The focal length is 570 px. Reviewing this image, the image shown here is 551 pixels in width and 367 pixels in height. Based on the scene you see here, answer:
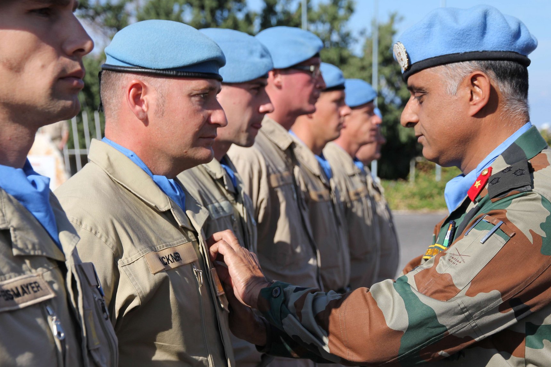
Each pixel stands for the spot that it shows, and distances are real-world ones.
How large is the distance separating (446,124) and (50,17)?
156cm

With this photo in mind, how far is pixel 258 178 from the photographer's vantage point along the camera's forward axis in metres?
3.75

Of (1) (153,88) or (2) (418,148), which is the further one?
(2) (418,148)

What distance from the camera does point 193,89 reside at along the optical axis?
2.25 meters

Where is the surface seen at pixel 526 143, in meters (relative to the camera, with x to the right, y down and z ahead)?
(0.97, -0.15, 2.16)

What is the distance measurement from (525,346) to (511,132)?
0.85 meters

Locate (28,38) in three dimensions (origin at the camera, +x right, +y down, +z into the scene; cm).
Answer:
(-57, -34, 133)

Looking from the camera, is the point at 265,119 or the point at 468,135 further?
the point at 265,119

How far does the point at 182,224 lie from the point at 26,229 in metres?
0.84

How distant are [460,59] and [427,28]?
20cm

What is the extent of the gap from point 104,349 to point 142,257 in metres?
0.44

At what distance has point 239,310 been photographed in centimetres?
235

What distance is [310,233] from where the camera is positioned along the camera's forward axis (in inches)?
160

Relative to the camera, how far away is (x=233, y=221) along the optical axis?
2.93 m

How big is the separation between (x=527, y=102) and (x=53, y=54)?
1808mm

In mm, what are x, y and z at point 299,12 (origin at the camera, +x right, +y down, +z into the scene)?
(994, -7225, 23980)

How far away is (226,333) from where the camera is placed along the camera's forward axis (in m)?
2.15

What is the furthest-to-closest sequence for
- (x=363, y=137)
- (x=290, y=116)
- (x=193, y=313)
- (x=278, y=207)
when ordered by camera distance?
(x=363, y=137) > (x=290, y=116) > (x=278, y=207) > (x=193, y=313)

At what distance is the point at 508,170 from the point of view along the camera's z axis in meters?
2.07

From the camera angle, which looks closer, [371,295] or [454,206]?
[371,295]

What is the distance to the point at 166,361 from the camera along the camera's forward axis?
6.23ft

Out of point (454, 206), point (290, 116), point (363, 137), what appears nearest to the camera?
point (454, 206)

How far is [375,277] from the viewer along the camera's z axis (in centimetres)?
570
